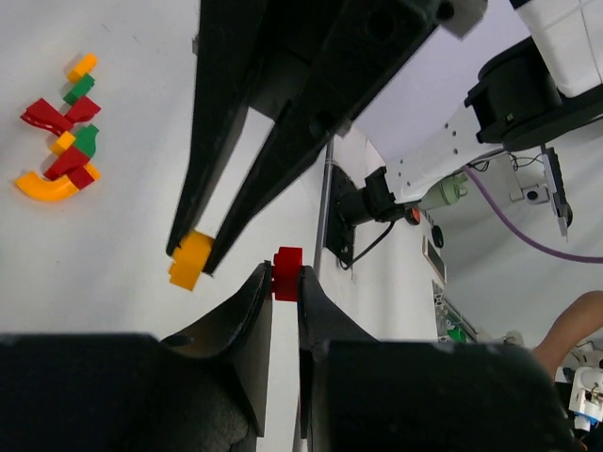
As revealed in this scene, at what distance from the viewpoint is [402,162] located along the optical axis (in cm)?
55.4

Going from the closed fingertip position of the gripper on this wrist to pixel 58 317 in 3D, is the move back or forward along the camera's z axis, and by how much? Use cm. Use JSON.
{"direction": "forward", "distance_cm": 13.5}

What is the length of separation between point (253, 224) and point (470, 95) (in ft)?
1.00

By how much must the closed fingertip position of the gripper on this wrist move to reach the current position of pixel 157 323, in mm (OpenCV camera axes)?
(-129, 73, 199)

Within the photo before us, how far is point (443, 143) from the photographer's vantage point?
0.47 metres

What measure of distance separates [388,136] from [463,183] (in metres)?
0.36

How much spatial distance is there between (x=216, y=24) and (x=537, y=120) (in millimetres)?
359

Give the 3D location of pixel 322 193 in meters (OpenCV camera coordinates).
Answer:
(0.041, -0.064, 0.678)

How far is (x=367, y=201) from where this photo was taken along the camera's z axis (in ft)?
2.09

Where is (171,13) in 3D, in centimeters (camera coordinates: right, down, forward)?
(-17.4, -29.1, 49.5)

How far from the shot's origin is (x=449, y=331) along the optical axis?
99.6 centimetres

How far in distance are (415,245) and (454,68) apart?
457mm

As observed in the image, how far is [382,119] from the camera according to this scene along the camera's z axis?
2.809 feet

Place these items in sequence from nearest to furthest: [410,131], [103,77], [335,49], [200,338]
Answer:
[200,338] → [335,49] → [103,77] → [410,131]

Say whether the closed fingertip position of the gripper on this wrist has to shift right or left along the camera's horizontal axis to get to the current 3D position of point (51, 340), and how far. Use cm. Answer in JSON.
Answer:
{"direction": "left", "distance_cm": 1.8}

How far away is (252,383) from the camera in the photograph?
3.46 inches

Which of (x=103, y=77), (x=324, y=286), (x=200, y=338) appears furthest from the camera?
(x=324, y=286)

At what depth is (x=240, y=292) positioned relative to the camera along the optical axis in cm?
11.1

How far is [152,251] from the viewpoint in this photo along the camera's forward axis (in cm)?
36.6

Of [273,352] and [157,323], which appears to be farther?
[273,352]

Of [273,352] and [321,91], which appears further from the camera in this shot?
[273,352]

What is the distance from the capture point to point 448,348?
3.4cm

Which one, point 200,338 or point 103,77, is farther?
point 103,77

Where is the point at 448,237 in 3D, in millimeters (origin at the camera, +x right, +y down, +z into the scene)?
(552, 35, 1364)

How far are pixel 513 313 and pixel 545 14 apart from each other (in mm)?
1689

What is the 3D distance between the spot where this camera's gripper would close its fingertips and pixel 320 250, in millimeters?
462

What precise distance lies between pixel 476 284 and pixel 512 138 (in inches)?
52.90
